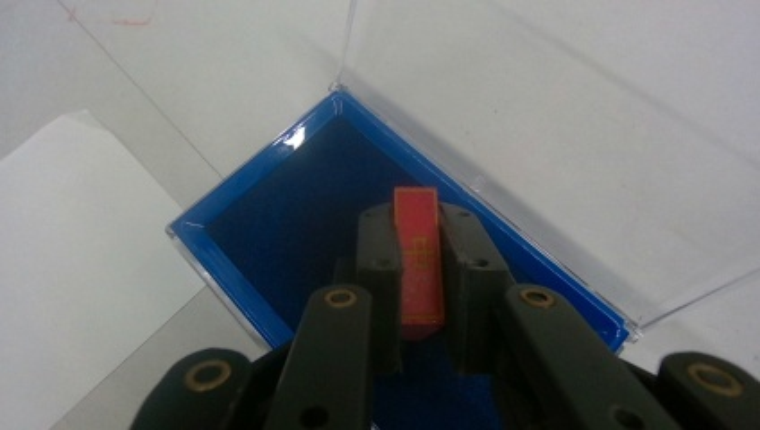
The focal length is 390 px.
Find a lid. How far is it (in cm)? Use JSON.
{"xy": [538, 135], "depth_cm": 16.4}
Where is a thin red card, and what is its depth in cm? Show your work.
Position in the image: (418, 260)
Endpoints: (415, 186), (421, 336)
Apparent size = √((421 − 415)² + (336 − 186)²) = 150 px
Physical size ≈ 3.8 cm
Distance from the camera = focal length × physical size ÷ apparent size = 390 × 3.8 ÷ 150 = 9.9 cm
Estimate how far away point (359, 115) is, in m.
0.149
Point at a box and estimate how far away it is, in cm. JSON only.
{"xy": [269, 215], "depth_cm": 13.7}
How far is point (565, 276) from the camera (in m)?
0.123
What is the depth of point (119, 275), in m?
0.147
